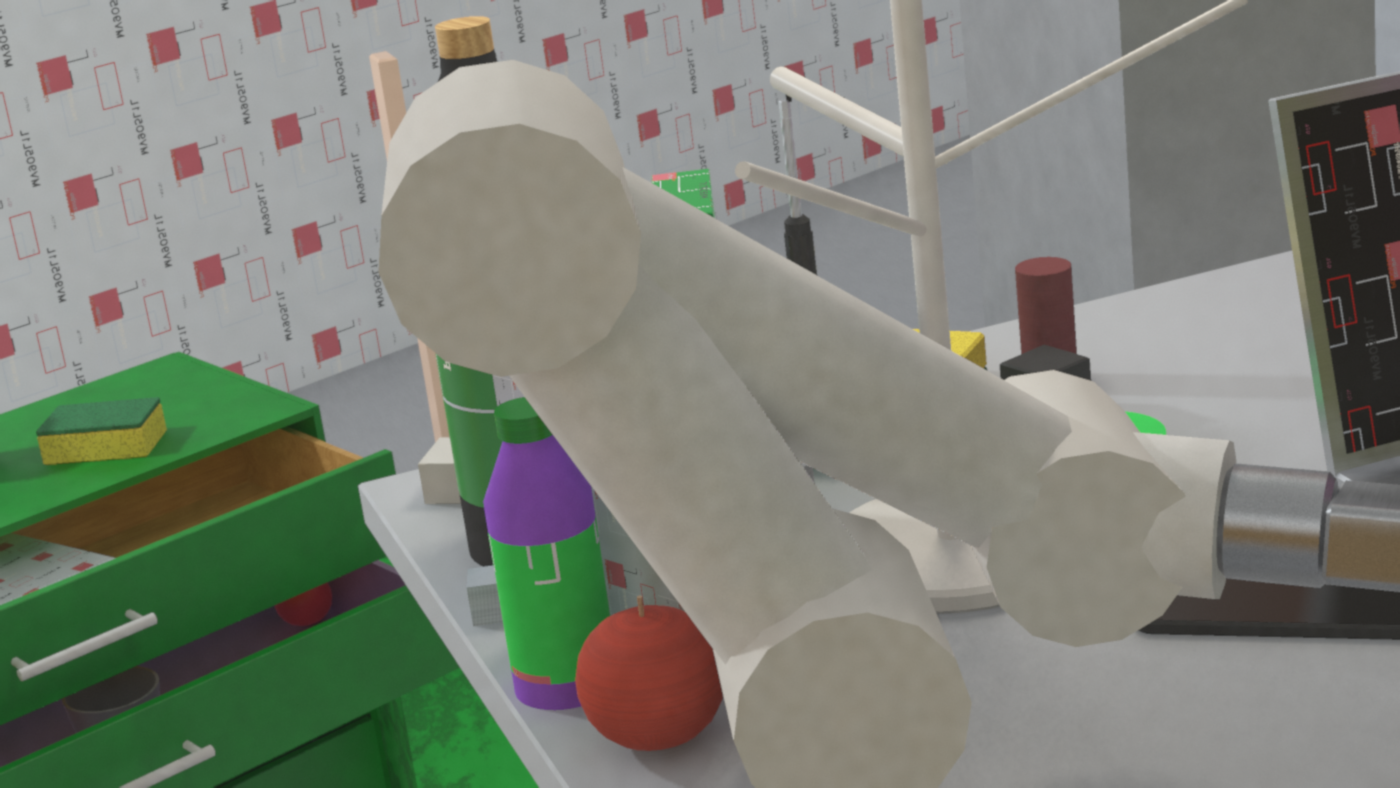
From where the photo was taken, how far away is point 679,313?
0.864 meters

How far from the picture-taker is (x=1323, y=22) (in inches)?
108.37

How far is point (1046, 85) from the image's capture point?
9.375 ft

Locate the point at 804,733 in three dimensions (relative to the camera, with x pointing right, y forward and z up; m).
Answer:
(0.039, 0.889, -0.128)

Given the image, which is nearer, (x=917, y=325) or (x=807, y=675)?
(x=807, y=675)

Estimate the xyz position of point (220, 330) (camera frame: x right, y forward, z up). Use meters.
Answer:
(-0.855, 4.207, 0.113)

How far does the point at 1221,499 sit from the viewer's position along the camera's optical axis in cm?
100.1

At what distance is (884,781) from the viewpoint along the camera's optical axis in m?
0.900

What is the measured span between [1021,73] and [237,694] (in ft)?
4.167

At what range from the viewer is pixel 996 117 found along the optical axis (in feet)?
9.864

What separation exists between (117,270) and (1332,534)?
3337mm

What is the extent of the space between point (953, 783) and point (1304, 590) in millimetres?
239

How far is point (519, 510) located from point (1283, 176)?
1.546ft

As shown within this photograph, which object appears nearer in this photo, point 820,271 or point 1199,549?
point 1199,549

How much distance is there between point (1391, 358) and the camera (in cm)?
132.7

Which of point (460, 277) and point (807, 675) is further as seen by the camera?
point (807, 675)

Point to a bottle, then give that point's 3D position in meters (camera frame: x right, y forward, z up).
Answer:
[543,557], at (-0.077, 1.166, -0.081)

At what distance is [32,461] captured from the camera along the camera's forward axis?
2440 mm
